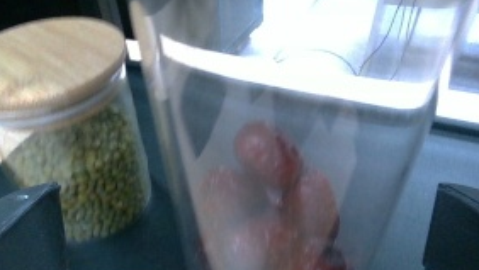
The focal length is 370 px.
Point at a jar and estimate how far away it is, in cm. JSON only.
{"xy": [39, 84], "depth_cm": 13.1}
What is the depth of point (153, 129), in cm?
24.6
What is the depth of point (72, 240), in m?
0.182
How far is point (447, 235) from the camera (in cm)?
8.3
